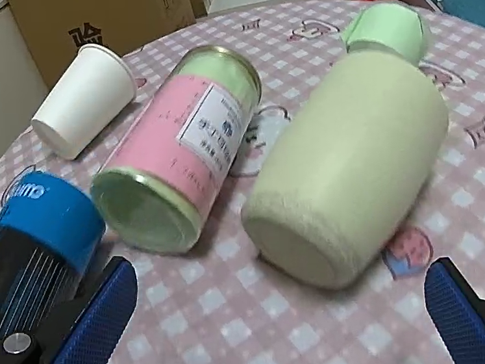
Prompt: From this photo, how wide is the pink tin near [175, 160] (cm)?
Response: 6.2 centimetres

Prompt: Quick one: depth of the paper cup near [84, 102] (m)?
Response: 0.307 metres

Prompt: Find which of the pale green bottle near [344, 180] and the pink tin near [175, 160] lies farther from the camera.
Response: The pink tin

